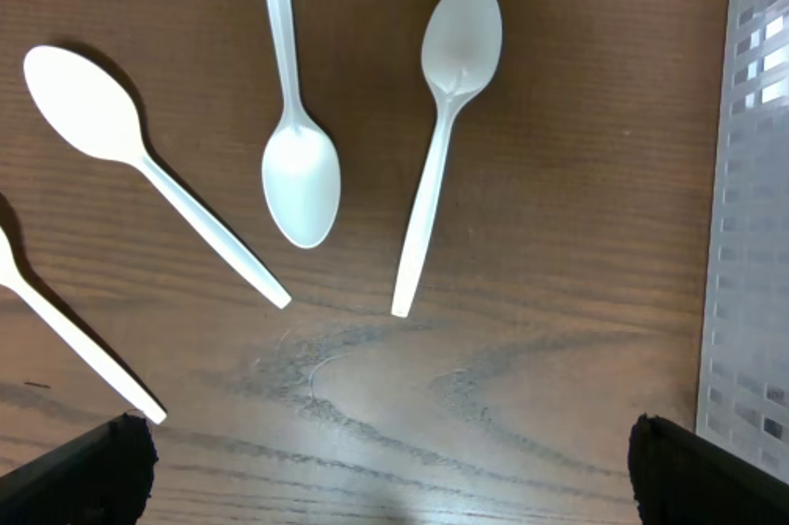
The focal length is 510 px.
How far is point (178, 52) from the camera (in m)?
0.25
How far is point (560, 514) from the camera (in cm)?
26.1
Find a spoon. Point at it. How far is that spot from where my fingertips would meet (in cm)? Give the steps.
Where the fingertips would meet: at (380, 443), depth ≈ 9.5 cm
Spoon: at (83, 101), depth ≈ 24.5 cm
Forward = object depth − fingertip depth = 24.5 − 9.5 = 15.0 cm
Right of the fingertips ≈ -14.5 cm
Down from the fingertips ≈ -11.3 cm
Distance = √(forward² + right² + down²) = √(15.0² + (-14.5)² + (-11.3)²) = 23.7 cm
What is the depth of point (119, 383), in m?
0.26
